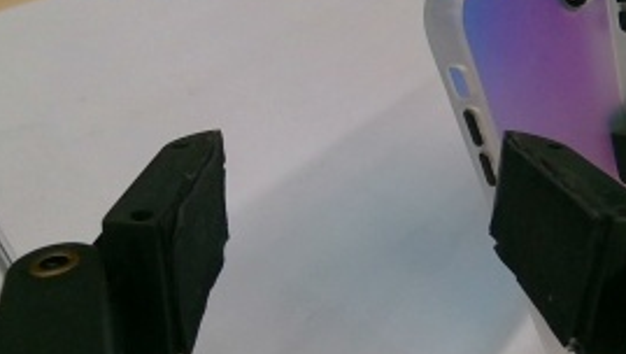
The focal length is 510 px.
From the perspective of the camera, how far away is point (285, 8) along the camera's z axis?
381 mm

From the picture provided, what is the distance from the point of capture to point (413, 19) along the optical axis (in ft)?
1.276

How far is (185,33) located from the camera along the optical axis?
352 millimetres

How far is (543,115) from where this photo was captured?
15.0 centimetres

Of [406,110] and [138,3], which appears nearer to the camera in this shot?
[406,110]

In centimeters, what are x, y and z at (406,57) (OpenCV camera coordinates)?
(6.7, -8.6, 36.0)

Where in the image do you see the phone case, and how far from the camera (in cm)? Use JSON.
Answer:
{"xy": [545, 54], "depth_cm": 14.2}

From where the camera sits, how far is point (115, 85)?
31.5cm

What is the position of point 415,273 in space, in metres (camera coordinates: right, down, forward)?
(0.052, 0.049, 0.253)

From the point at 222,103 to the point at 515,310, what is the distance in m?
0.203

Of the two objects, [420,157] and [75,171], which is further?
[420,157]

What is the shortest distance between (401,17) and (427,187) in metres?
0.165

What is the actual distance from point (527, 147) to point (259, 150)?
21.7 cm

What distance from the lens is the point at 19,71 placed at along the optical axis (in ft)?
1.031

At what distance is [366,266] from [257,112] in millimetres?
119

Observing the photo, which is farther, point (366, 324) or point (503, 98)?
point (366, 324)

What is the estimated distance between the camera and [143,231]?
7.8cm

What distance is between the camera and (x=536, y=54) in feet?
0.457
